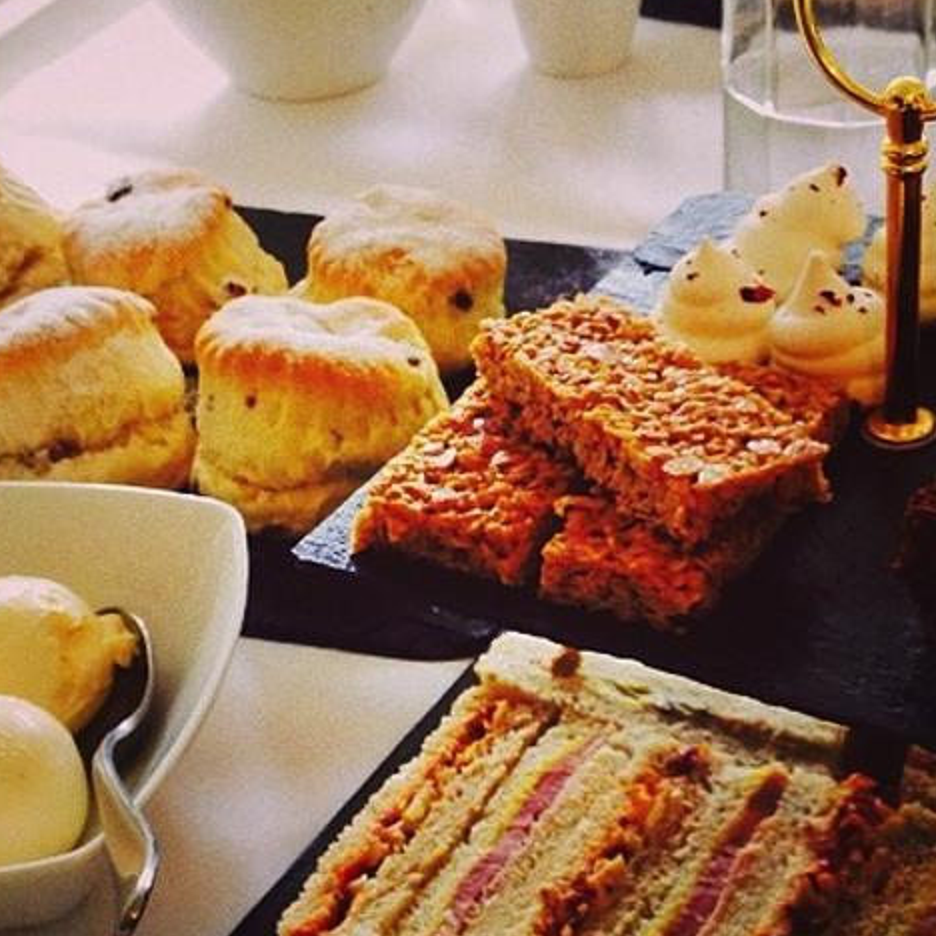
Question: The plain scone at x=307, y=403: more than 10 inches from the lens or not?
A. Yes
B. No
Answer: A. Yes

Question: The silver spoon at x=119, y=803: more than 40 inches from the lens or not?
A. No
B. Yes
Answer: A. No

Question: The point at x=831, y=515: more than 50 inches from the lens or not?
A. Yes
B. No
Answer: B. No

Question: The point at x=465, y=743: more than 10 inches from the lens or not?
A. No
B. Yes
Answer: B. Yes

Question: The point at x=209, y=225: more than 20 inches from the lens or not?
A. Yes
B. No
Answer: A. Yes

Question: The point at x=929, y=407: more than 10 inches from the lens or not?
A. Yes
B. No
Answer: A. Yes

